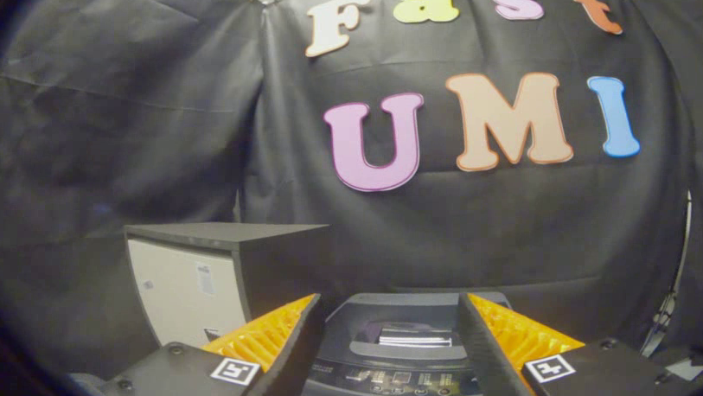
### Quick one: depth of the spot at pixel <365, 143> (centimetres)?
76.6 cm

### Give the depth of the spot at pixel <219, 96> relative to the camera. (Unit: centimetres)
80.2 cm

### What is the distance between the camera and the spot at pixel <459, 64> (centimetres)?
68.6 cm

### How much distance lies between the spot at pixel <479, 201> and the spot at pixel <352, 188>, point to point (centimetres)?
33.8 cm

